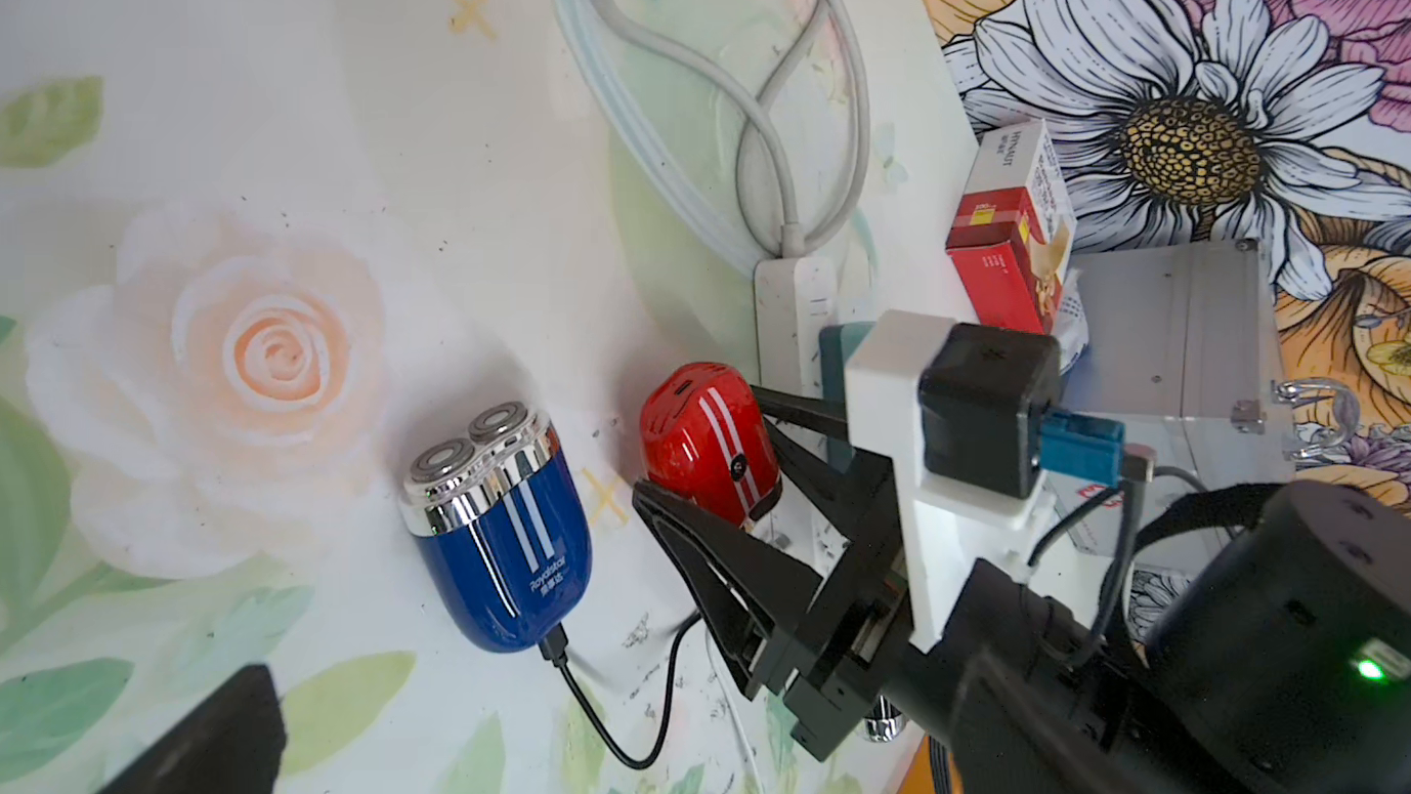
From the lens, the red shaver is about 268 millimeters away.
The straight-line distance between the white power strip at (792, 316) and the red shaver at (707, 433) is 103 millimeters.
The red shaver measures 63 millimeters across.
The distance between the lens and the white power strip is 346 millimeters.
